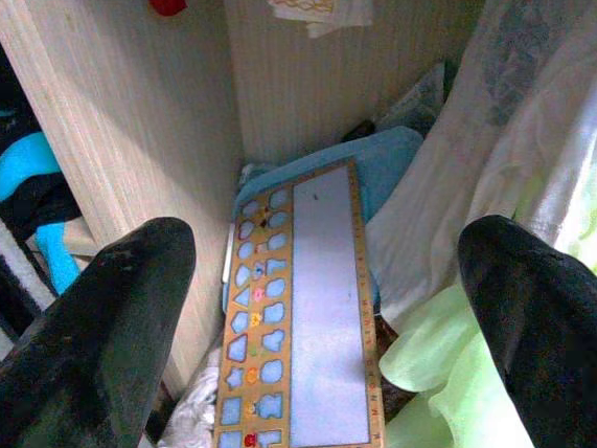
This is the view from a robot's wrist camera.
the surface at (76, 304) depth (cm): 6.5
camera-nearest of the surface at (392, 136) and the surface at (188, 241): surface at (188, 241)
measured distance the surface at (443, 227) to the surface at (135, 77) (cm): 31.4
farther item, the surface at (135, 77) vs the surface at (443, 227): surface at (443, 227)
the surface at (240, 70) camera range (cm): 60.8
